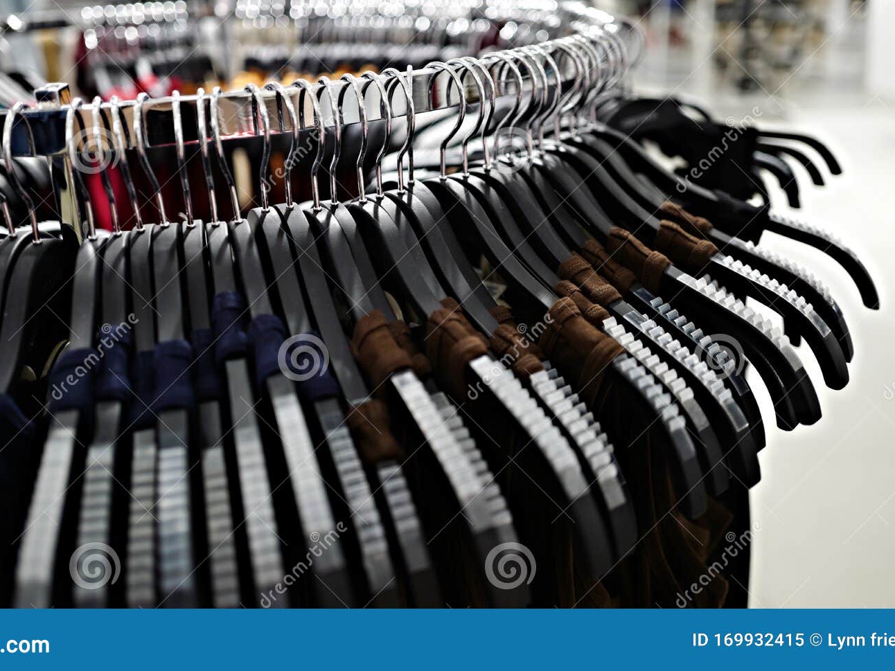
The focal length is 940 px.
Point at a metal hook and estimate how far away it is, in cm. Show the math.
Location: (12, 165)
Edges: (13, 105), (34, 241)
Apparent span = sqrt((34 - 13)**2 + (241 - 105)**2) = 138 px
Real span ~ 6.9 cm
Distance = focal length * real span / apparent span = 940 * 6.9 / 138 = 47.0 cm
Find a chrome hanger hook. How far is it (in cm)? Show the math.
Location: (206, 154)
Edges: (198, 89), (215, 224)
Apparent span = sqrt((215 - 198)**2 + (224 - 89)**2) = 136 px
Real span ~ 7.1 cm
Distance = focal length * real span / apparent span = 940 * 7.1 / 136 = 49.1 cm
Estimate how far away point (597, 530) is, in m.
0.39
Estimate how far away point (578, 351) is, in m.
0.46
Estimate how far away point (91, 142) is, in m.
0.47
